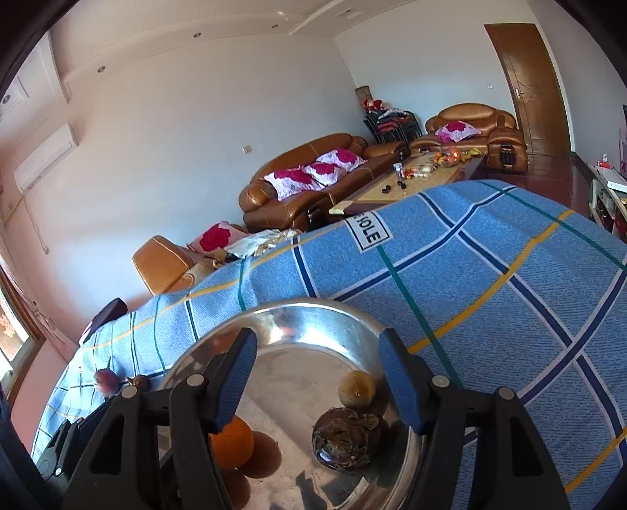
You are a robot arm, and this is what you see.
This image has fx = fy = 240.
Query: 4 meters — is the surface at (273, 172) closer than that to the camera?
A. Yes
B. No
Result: A
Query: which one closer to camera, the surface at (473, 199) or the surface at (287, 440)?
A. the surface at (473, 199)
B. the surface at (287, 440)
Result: B
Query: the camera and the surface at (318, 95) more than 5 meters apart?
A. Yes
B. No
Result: B
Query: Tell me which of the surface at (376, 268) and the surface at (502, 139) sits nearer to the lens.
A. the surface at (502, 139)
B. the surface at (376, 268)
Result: B
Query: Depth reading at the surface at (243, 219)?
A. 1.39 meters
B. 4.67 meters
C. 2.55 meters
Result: C
